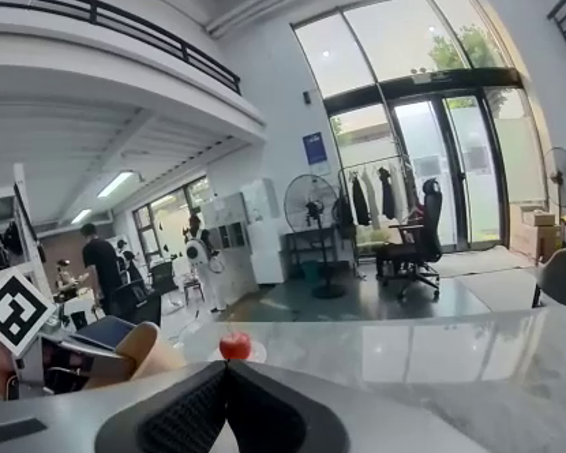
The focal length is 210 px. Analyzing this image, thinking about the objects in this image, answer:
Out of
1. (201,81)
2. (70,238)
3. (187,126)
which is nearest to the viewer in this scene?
(201,81)

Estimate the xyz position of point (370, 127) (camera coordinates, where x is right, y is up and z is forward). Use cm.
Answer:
(144.2, 159.0, 330.6)

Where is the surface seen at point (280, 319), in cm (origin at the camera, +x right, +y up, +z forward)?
(0.2, -98.2, 207.5)

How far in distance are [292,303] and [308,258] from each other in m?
1.143

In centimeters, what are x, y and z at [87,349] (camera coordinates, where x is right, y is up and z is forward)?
(-20.2, -12.9, 13.1)

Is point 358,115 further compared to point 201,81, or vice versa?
point 358,115

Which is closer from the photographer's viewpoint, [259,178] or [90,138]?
[90,138]

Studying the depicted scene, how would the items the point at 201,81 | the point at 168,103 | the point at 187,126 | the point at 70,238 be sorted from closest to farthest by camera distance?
1. the point at 168,103
2. the point at 201,81
3. the point at 187,126
4. the point at 70,238

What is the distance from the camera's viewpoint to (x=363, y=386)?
13.01 inches

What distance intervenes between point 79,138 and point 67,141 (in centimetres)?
16.1

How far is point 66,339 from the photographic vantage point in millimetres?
118

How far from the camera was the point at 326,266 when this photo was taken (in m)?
2.598

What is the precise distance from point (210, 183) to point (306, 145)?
6.525 ft

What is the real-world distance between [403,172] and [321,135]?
136.1 cm

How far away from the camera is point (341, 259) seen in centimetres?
337.2

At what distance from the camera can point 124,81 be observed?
3.869 feet

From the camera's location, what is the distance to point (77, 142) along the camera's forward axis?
1744mm

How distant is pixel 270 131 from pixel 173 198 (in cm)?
276.3

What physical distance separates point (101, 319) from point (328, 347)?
90.7 centimetres

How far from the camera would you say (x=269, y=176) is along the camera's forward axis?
3.658 m

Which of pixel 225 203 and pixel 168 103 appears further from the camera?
pixel 225 203

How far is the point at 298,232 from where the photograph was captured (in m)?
3.390

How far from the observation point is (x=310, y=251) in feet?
11.287
